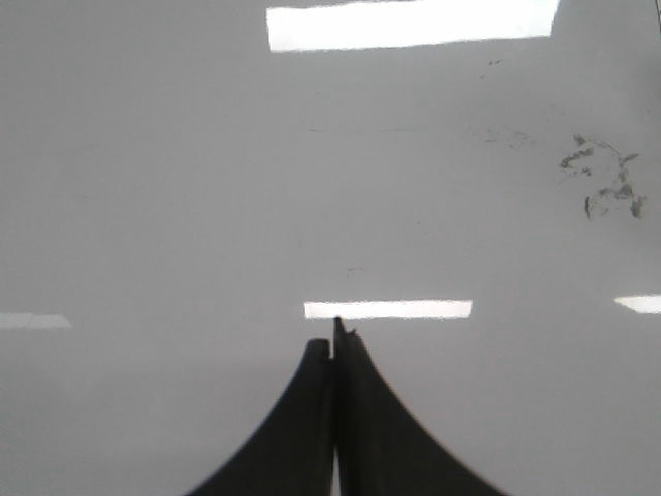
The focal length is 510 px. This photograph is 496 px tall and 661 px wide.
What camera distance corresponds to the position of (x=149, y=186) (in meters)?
0.354

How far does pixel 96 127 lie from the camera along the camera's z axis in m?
0.362

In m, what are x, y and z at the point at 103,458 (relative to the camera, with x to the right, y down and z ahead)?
(-0.141, 0.140, 0.323)

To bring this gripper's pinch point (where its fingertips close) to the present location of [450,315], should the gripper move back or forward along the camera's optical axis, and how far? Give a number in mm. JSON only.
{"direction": "forward", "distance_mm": 214}

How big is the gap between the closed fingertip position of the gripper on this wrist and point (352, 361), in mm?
20

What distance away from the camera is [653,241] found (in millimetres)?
334

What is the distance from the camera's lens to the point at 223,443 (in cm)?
32.2

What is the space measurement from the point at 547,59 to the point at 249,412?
31.2 centimetres

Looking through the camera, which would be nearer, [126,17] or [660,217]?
[660,217]

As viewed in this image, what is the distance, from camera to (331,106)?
35.8 centimetres

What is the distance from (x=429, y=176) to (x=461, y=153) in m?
0.027

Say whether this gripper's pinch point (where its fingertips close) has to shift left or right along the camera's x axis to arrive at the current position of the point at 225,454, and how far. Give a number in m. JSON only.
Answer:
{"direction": "left", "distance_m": 0.067}

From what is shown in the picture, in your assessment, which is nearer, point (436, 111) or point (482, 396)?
point (482, 396)

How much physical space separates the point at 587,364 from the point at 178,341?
26.1 centimetres

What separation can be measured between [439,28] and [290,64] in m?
0.109

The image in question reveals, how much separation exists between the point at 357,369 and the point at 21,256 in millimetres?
332

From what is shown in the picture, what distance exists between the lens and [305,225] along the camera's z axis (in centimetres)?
34.5

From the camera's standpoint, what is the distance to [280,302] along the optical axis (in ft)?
1.106

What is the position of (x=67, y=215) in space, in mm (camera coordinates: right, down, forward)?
(-179, -14, 353)

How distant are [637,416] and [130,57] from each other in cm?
41.4

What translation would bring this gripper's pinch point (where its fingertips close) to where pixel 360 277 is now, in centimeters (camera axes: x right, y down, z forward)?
(1.9, -0.5, 22.1)

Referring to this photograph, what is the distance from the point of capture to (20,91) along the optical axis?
1.208ft

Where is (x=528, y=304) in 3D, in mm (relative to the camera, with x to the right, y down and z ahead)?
(130, 44, 330)

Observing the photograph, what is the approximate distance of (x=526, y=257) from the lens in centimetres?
33.5

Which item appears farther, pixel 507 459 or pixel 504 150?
pixel 504 150
